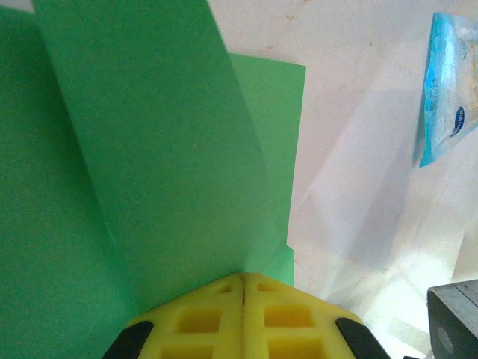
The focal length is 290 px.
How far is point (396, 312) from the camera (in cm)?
26.4
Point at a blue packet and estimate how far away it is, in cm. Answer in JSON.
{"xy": [450, 89], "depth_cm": 19.6}
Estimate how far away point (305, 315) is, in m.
0.07
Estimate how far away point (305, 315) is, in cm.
6.9
